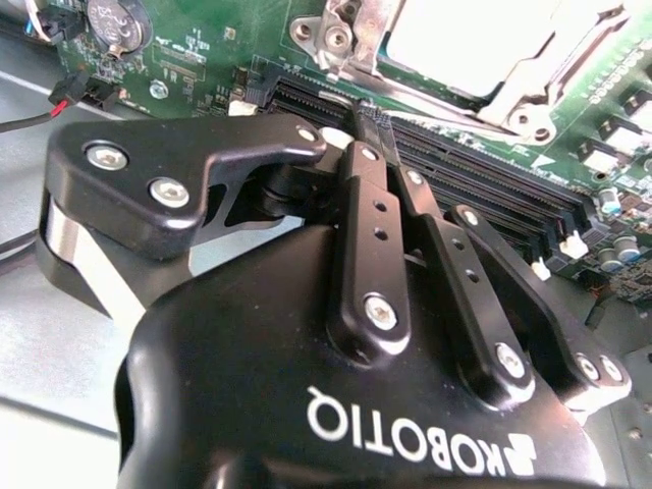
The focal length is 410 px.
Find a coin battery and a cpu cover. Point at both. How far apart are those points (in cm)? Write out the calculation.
Coin battery: pixel (111, 22), depth ≈ 14.6 cm
Cpu cover: pixel (535, 76), depth ≈ 12.8 cm
Offset across the image ≈ 14.7 cm
Depth offset = 14.6 − 12.8 = 1.8 cm
Straight-line distance = √(offset across the image² + depth offset²) = √(14.7² + 1.8²) = 14.8 cm
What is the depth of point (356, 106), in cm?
14.7
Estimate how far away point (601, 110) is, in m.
0.137
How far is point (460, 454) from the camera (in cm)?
5.5
